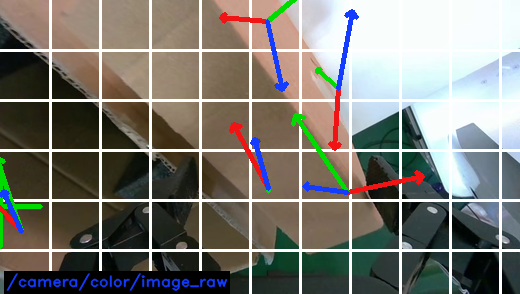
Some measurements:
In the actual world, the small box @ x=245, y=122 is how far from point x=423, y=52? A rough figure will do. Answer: 0.29m
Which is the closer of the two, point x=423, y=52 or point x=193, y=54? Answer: point x=193, y=54
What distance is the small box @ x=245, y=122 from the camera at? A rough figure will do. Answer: 0.11m
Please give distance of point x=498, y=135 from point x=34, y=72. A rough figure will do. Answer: 1.08m
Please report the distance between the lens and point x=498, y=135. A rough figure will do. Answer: 0.77m
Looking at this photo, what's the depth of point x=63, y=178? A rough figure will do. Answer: 0.37m
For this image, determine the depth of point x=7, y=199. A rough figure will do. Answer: 0.33m
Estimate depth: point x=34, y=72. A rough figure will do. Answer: 0.35m
